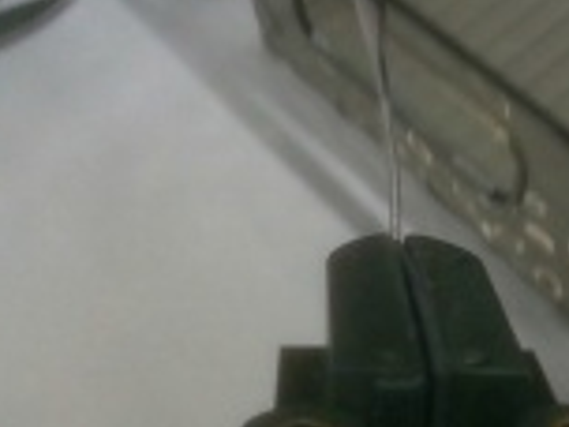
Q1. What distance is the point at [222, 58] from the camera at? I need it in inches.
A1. Approximately 11.1 inches.

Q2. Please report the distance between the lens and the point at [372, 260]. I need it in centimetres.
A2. Approximately 10.1 centimetres.

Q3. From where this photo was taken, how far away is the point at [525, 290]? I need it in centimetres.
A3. Approximately 22.6 centimetres.

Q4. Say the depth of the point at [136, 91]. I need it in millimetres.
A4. Approximately 279 millimetres.

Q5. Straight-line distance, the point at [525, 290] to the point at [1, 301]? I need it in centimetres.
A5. Approximately 15.4 centimetres.

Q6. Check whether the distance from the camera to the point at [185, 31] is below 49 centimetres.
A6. Yes.

